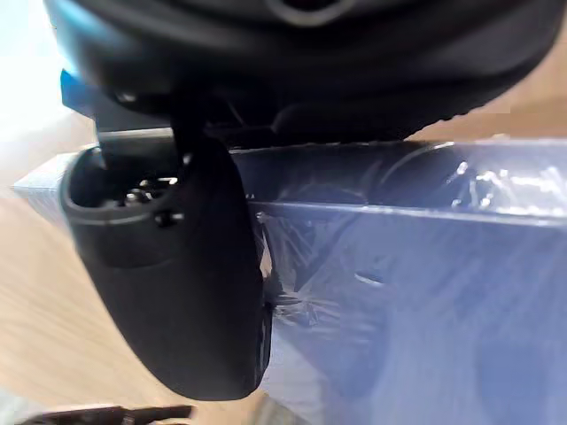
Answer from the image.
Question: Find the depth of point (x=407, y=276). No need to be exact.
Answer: ~8 cm

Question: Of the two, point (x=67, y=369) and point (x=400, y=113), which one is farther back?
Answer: Point (x=67, y=369)

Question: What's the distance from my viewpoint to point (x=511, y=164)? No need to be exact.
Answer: ~7 cm

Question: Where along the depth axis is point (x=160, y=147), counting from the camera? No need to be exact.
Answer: ~6 cm

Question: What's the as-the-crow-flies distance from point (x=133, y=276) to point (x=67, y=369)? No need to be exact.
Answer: ~57 cm

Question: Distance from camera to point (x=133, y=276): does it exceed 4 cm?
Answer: Yep

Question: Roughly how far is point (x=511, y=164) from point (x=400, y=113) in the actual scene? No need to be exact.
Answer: ~3 cm

